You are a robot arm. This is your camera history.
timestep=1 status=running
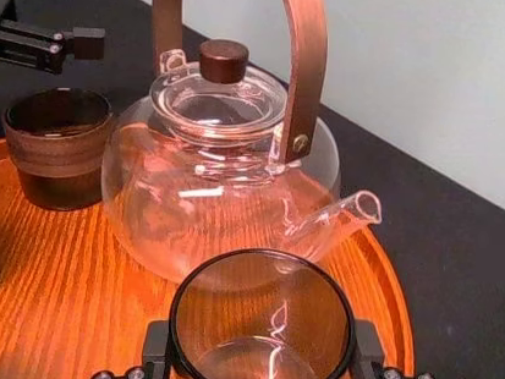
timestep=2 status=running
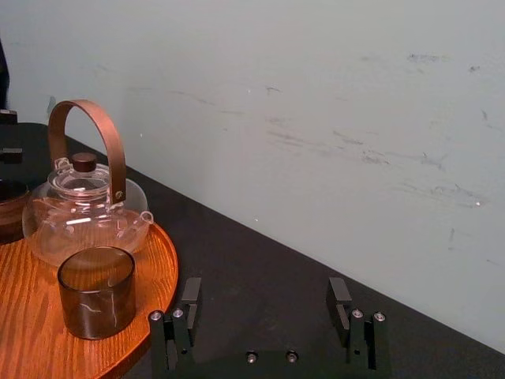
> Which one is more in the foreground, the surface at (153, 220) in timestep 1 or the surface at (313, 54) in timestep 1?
The surface at (313, 54) in timestep 1.
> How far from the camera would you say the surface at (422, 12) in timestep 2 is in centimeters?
Approx. 31.7 centimetres.
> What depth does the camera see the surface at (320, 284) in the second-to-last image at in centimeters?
Approx. 18.7 centimetres.
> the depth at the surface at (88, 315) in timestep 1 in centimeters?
Approx. 25.9 centimetres.
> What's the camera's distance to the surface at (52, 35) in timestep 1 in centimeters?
Approx. 28.3 centimetres.
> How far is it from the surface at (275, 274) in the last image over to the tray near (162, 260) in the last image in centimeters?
Approx. 15.1 centimetres.
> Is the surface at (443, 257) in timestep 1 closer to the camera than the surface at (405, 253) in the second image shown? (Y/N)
Y.
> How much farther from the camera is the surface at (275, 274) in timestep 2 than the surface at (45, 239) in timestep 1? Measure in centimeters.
11.4 centimetres.
